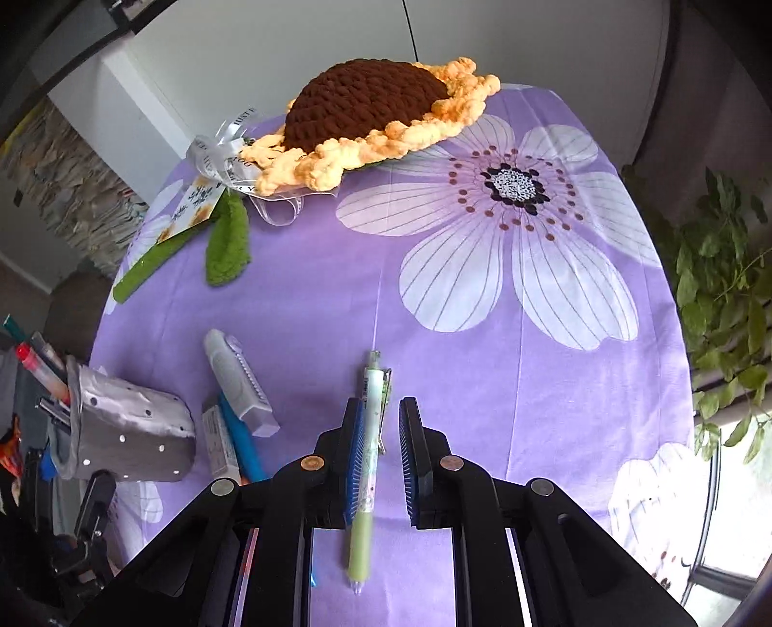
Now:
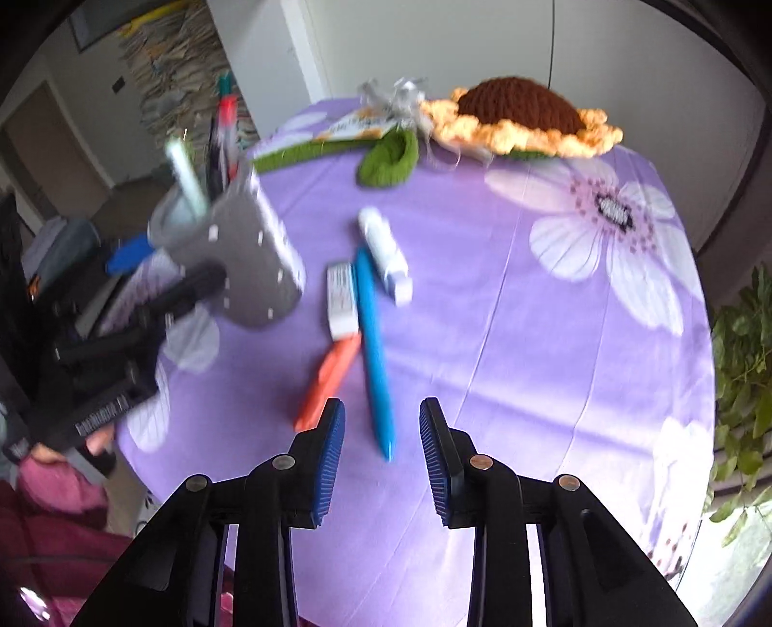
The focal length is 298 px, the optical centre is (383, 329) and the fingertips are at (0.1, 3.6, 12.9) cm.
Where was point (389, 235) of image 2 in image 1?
[234, 361]
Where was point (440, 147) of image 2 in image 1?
[270, 201]
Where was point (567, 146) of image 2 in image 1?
[415, 140]
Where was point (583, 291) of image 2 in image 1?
[484, 338]
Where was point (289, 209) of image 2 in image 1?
[161, 334]
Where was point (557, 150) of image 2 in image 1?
[400, 152]
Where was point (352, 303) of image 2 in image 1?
[229, 452]
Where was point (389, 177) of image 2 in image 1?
[230, 264]
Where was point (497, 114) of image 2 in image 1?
[318, 132]
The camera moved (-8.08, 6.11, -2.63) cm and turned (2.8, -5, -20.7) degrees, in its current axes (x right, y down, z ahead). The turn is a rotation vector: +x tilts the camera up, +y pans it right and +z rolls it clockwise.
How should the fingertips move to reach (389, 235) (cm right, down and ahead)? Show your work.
Match in image 1: (234, 361)
Lens distortion: too large to triangulate
Depth by eye ≈ 19.1 cm
Right of the camera ≈ 0.4 cm
Down from the camera ≈ -6.2 cm
From the fingertips = (right, down, depth) − fingertips = (0.4, -6.2, 19.1) − (0.1, 3.6, 12.9) = (0.3, -9.8, 6.2) cm
Between the fingers? no
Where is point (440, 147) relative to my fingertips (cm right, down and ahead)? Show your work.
Match in image 1: (270, 201)
Lens distortion: too large to triangulate
Depth by eye ≈ 24.0 cm
Right of the camera ≈ 5.4 cm
Down from the camera ≈ -17.2 cm
From the fingertips = (right, down, depth) − fingertips = (5.4, -17.2, 24.0) − (0.1, 3.6, 12.9) = (5.3, -20.8, 11.1) cm
Between the fingers? no
